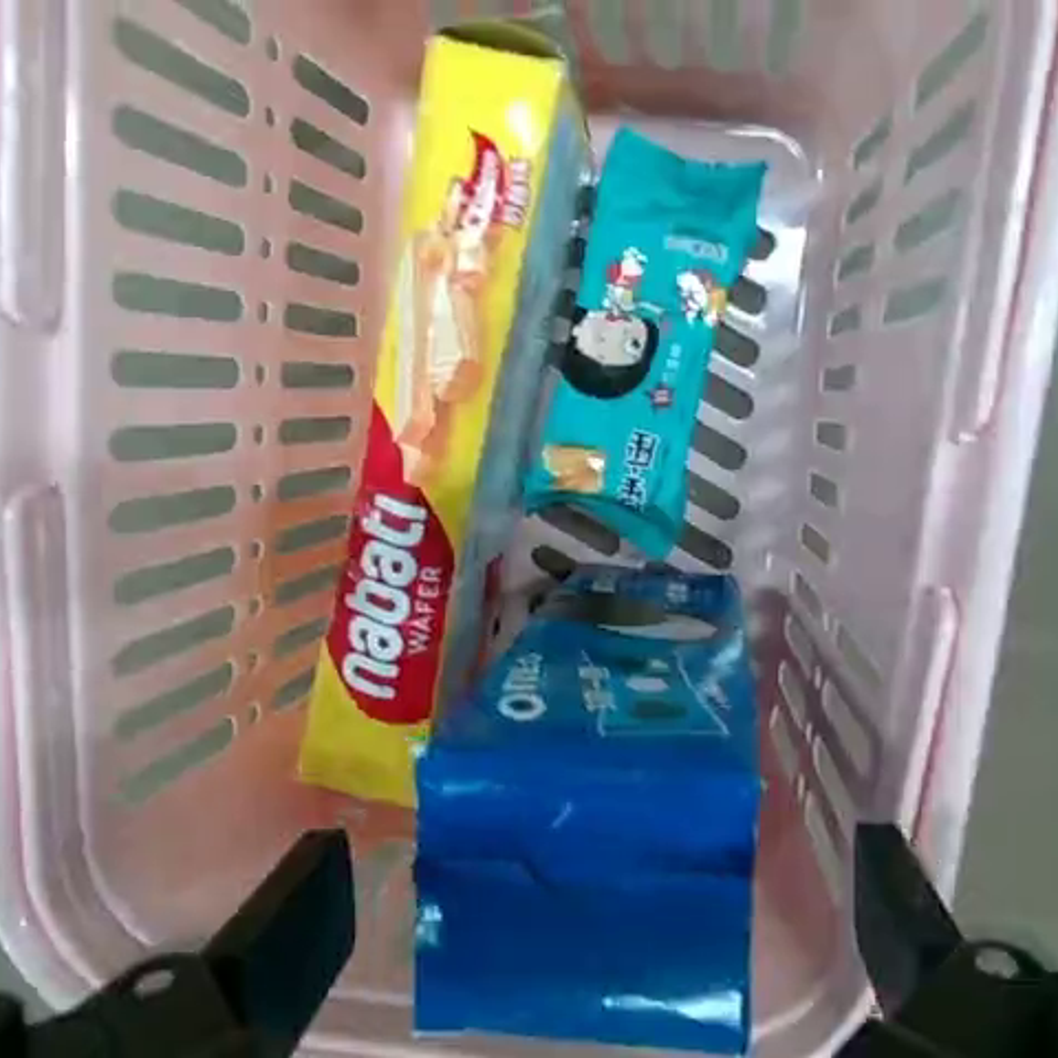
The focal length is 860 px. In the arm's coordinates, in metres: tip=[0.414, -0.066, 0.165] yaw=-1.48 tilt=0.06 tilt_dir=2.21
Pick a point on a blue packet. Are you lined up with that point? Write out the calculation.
Blue packet: at (585, 884)
Going straight down, the gripper lands at: (611, 831)
Error right in the picture ≈ -0.003 m
Error up in the picture ≈ -0.003 m
Picture right, in the arm's axes = (cos(yaw), sin(yaw)) = (cos(-1.48), sin(-1.48)) = (0.091, -0.996)
Picture up, in the arm's axes = (-sin(yaw), cos(yaw)) = (0.996, 0.091)
Move = error right * picture right + error up * picture up = -0.003 * (0.091, -0.996) + (-0.003) * (0.996, 0.091) = (-0.003, 0.003) m
Goal = tip + move = (0.414, -0.066) + (-0.003, 0.003) = (0.411, -0.063) m
Distance to move = sqrt((-0.003)^2 + 0.003^2) = 0.004 m
Lined up (within 0.02 m)? 0.004 < 0.02, so yes
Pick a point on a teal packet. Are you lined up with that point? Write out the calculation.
Teal packet: at (642, 364)
Going straight down, the gripper lands at: (611, 831)
Error right in the picture ≈ -0.002 m
Error up in the picture ≈ 0.089 m
Picture right, in the arm's axes = (cos(yaw), sin(yaw)) = (cos(-1.48), sin(-1.48)) = (0.091, -0.996)
Picture up, in the arm's axes = (-sin(yaw), cos(yaw)) = (0.996, 0.091)
Move = error right * picture right + error up * picture up = -0.002 * (0.091, -0.996) + 0.089 * (0.996, 0.091) = (0.088, 0.010) m
Goal = tip + move = (0.414, -0.066) + (0.088, 0.010) = (0.502, -0.056) m
Distance to move = sqrt(0.088^2 + 0.010^2) = 0.089 m
Lined up (within 0.02 m)? 0.089 >= 0.02, so no
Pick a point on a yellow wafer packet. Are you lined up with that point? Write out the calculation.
Yellow wafer packet: at (444, 532)
Going straight down, the gripper lands at: (611, 831)
Error right in the picture ≈ -0.049 m
Error up in the picture ≈ 0.046 m
Picture right, in the arm's axes = (cos(yaw), sin(yaw)) = (cos(-1.48), sin(-1.48)) = (0.091, -0.996)
Picture up, in the arm's axes = (-sin(yaw), cos(yaw)) = (0.996, 0.091)
Move = error right * picture right + error up * picture up = -0.049 * (0.091, -0.996) + 0.046 * (0.996, 0.091) = (0.041, 0.053) m
Goal = tip + move = (0.414, -0.066) + (0.041, 0.053) = (0.455, -0.013) m
Distance to move = sqrt(0.041^2 + 0.053^2) = 0.067 m
Lined up (within 0.02 m)? 0.067 >= 0.02, so no
